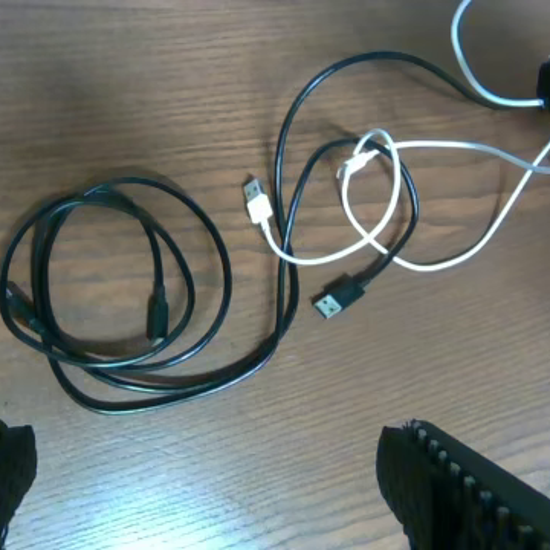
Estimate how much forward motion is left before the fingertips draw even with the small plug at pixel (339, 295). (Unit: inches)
About 8.3 in.
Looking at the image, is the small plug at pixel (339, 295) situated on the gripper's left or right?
Right.
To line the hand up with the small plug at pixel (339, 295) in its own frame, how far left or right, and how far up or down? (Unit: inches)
Right by 3.3 in, down by 3.2 in.
